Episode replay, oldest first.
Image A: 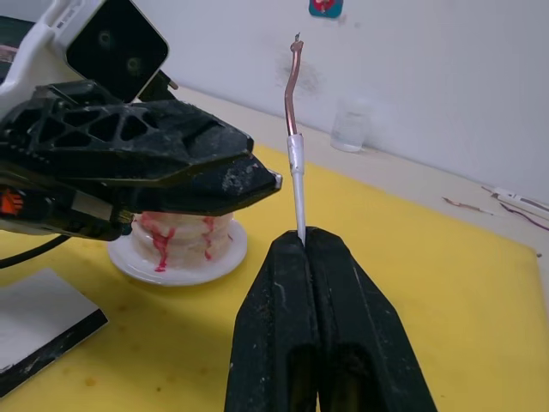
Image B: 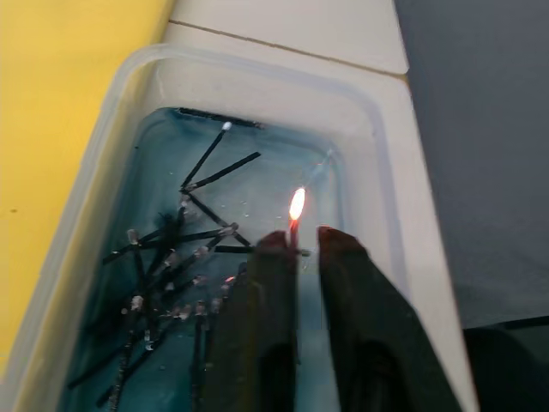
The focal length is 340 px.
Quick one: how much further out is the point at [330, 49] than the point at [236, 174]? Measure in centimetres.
9.1
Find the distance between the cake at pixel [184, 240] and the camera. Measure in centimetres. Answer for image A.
25.4
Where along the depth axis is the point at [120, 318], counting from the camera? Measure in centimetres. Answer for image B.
14.8
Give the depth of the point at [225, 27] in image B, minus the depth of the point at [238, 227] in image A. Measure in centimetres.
-6.3
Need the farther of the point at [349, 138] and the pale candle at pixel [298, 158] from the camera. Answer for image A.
point at [349, 138]
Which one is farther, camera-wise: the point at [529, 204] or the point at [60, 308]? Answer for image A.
point at [529, 204]
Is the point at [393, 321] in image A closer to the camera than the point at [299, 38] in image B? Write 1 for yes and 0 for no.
1
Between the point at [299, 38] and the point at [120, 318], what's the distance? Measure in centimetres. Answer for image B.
24.8
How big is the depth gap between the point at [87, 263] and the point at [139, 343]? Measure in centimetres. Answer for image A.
5.2
